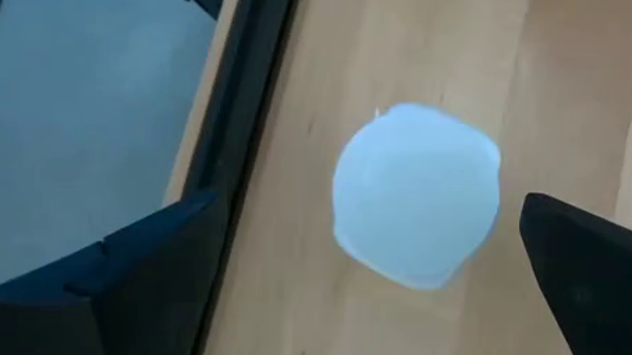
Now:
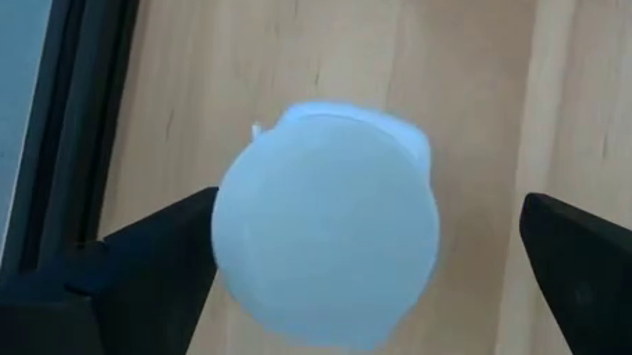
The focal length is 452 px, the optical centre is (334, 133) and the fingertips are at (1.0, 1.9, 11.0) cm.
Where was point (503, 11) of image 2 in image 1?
[612, 55]
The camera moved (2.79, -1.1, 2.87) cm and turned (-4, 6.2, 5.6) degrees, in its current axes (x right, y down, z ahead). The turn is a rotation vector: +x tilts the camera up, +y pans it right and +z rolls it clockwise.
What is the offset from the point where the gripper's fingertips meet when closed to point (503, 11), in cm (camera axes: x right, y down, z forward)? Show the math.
Same point in image 1: (612, 55)
Lens distortion: small
Without the rotation = (612, 55) rotated by (4, -6.2, -5.6) degrees = (543, 4)
Parallax in x = 543 - 503 = 40 px
Pixels from centre = 543 - 334 = 209 px
Depth = (focal length * move right - pixels from centre * move ahead) / parallax = (452 * 2.79 - 209 * 2.87) / 40 = (1261.08 - 599.83) / 40 = 661.25 / 40 = 16.5 cm
Right of the camera = (x - centre x) * depth / focal length = (503 - 334) * 16.5 / 452 = 6.2 cm
Down from the camera = (y - centre y) * depth / focal length = (11 - 133) * 16.5 / 452 = -4.5 cm
Offset = (right, down, depth) - fingertips = (6.2, -4.5, 16.5) - (1.0, 1.9, 11.0) = (5.2, -6.4, 5.5) cm
Between the fingers? no
